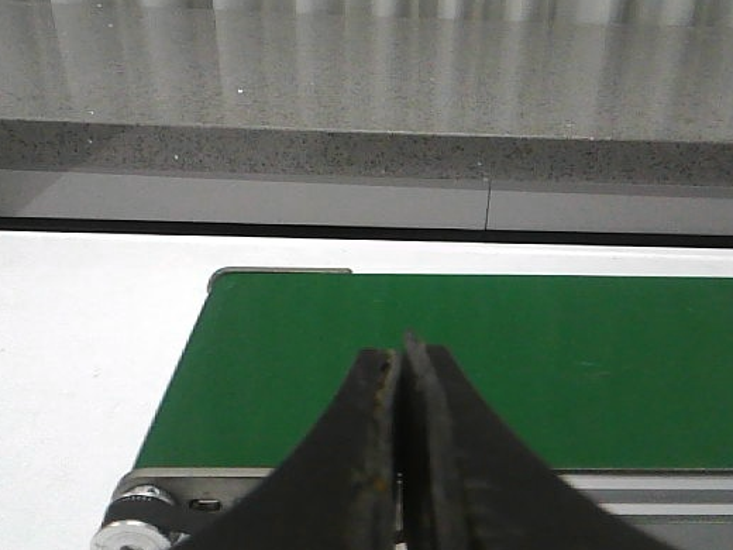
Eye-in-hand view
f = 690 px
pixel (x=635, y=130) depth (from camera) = 56 cm
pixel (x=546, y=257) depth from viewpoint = 57 cm
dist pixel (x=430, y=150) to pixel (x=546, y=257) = 13 cm
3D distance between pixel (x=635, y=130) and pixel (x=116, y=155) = 43 cm
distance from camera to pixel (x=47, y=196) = 60 cm
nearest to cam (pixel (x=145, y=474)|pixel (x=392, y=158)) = pixel (x=145, y=474)
